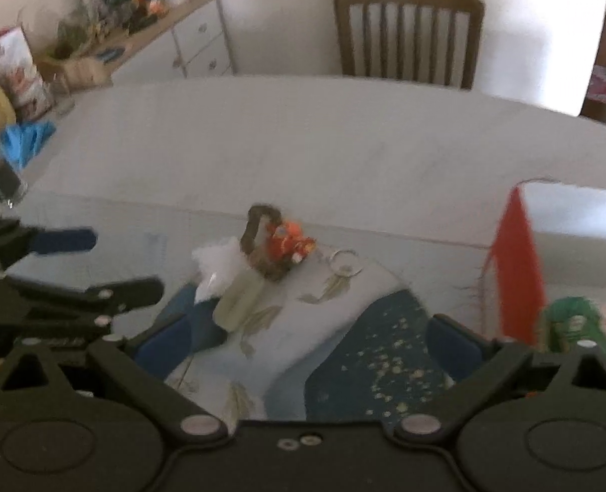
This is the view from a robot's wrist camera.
the red-sided box seen at <516, 270> vs the orange toy seen at <288, 241>, which is further away
Answer in JSON. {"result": "orange toy"}
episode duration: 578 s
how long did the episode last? The episode lasted 578 s.
I want to know how far the pale tube seen at <240, 300> is from the camera. (Unit: m) Answer in JSON. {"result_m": 0.294}
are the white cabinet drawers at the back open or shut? shut
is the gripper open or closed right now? open
How long would a straight line from the white table seen at <270, 139> to the orange toy seen at <288, 241> be (m)? Answer in JSON. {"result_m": 0.187}
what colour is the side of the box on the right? red
